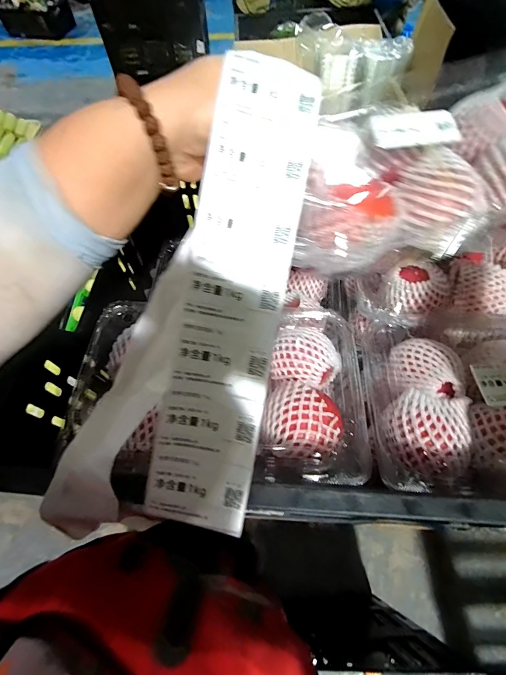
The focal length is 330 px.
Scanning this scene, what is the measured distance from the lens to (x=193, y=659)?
202 mm

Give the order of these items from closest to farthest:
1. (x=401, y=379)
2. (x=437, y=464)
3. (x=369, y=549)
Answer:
(x=437, y=464)
(x=401, y=379)
(x=369, y=549)

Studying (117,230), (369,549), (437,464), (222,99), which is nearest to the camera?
(222,99)

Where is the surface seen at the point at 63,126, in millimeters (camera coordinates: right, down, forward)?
(-114, -126, 196)

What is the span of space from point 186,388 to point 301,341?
166 mm

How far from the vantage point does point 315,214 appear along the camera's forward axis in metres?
0.247

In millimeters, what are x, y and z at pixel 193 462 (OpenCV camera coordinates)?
(-37, 79, 205)

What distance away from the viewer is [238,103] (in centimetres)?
19.9

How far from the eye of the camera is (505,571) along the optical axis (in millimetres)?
1158

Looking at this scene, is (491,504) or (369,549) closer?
(491,504)

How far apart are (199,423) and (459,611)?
157.9cm

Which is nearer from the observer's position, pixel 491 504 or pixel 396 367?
pixel 491 504

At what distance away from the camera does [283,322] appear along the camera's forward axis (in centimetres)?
37.3

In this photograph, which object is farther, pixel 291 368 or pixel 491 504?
pixel 291 368

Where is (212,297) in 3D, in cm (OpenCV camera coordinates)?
(-2.5, -2.5, 20.4)

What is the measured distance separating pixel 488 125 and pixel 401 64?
91.7 centimetres

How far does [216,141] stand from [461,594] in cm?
167.1

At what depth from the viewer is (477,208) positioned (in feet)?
0.820

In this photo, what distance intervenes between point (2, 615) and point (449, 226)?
1.279ft

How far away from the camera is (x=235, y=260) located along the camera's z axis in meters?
0.205

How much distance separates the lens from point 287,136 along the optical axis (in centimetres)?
20.5

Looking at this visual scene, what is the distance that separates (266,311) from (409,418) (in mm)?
185

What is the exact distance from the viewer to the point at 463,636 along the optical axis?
1158 millimetres
